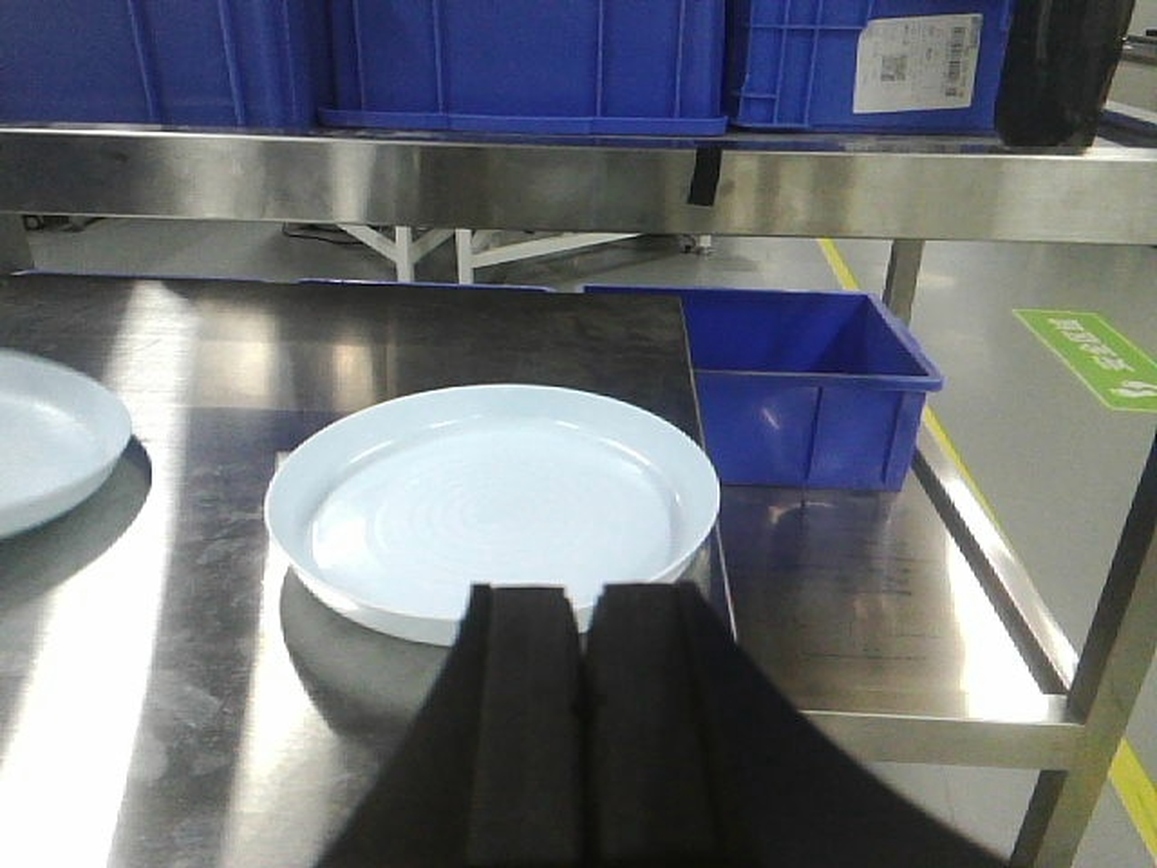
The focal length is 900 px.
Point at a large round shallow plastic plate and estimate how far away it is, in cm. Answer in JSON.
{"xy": [440, 492], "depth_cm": 39.6}
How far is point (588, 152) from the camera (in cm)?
60.3
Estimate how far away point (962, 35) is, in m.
0.73
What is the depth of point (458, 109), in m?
0.77
